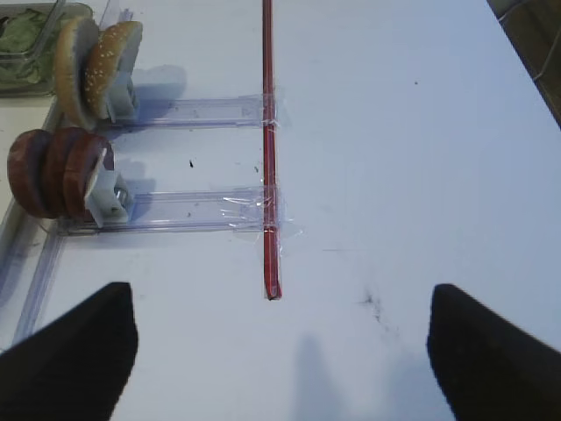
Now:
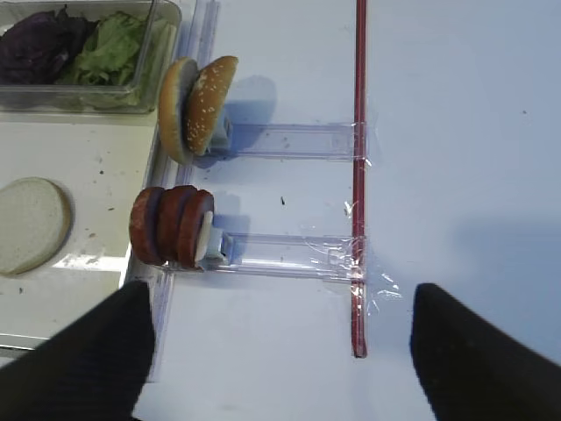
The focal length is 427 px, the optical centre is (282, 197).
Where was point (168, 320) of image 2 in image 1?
[54, 285]
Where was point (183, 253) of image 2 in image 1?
[70, 189]
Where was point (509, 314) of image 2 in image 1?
[422, 243]
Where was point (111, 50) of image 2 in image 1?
[15, 38]
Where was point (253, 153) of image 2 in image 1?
[161, 123]
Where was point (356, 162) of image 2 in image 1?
[266, 127]
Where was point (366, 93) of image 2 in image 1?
[273, 74]
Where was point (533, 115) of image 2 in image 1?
[423, 85]
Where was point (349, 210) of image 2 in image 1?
[259, 168]
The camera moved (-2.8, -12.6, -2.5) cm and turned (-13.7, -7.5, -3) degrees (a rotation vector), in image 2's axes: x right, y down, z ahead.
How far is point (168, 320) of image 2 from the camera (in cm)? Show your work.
In image 1: (54, 285)
Lens distortion: small
With the camera's turn undone = (54, 285) rotated by (13.7, 7.5, 3) degrees = (123, 170)
Parallax in y = 170 − 320 = -150 px
Pixels from centre = 170 − 197 = -27 px
Depth = (focal length × move down − pixels from centre × move ahead) ÷ parallax = (427 × (-12.6) − (-27) × (-2.5)) ÷ (-150) = (-5380.2 − 67.5) ÷ (-150) = -5447.7 ÷ (-150) = 36.3 cm
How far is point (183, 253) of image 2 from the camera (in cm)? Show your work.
In image 1: (70, 189)
Lens distortion: small
With the camera's turn undone = (70, 189) rotated by (13.7, 7.5, 3) degrees = (133, 78)
Parallax in y = 78 − 253 = -175 px
Pixels from centre = 78 − 197 = -119 px
Depth = (focal length × move down − pixels from centre × move ahead) ÷ parallax = (427 × (-12.6) − (-119) × (-2.5)) ÷ (-175) = (-5380.2 − 297.5) ÷ (-175) = -5677.7 ÷ (-175) = 32.4 cm
